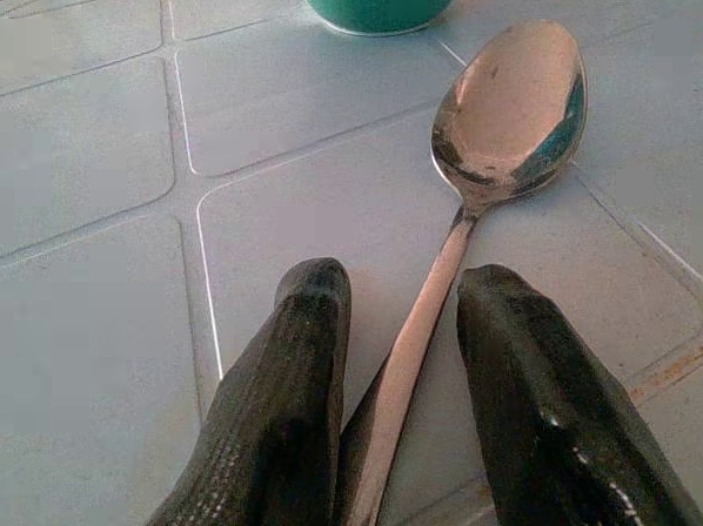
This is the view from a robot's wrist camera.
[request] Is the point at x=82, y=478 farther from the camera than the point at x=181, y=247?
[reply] no
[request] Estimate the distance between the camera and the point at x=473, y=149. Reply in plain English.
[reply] In this image, the depth of the point at x=473, y=149 is roughly 141 millimetres.
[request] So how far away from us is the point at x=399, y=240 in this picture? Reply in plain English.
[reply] The depth of the point at x=399, y=240 is 121 millimetres.
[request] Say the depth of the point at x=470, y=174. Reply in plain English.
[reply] Seen from the camera, the point at x=470, y=174 lies at a depth of 137 millimetres.
